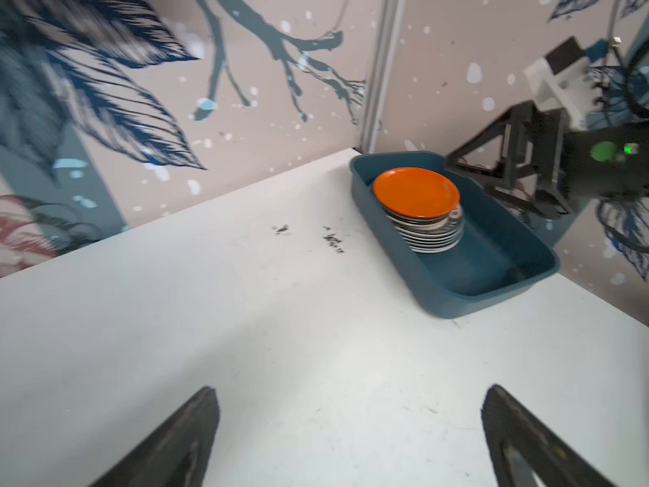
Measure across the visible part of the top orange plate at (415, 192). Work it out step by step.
Real size ≈ 15.4 cm
Edges: (373, 190), (459, 195)
Size in pixels = √((459 - 373)² + (195 - 190)²) = 86 px
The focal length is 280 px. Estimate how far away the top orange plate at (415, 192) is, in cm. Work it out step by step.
Distance = focal length · real size / size in pixels = 280 · 15.4 / 86 = 50.1 cm
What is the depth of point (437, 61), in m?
0.573
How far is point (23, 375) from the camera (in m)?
0.277
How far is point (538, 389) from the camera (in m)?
0.354
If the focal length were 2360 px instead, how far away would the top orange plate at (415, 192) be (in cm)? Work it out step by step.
Distance = focal length · real size / size in pixels = 2360 · 15.4 / 86 = 422.6 cm
